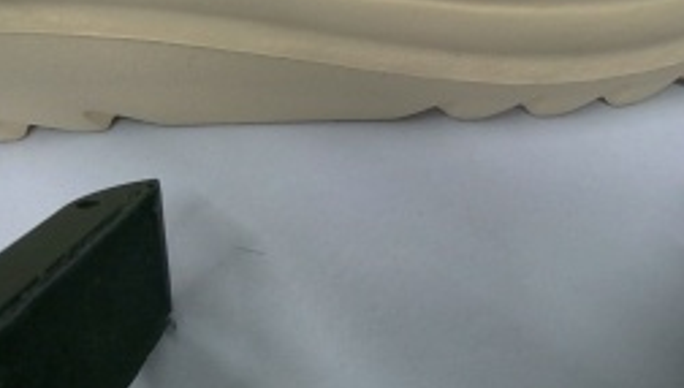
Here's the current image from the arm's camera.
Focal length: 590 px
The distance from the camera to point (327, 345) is 10 cm.
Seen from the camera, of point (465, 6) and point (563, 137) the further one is point (563, 137).
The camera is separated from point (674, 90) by 11 cm.
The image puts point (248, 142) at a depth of 12 cm.
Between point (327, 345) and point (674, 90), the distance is 8 cm.
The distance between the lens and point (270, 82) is 10 cm.
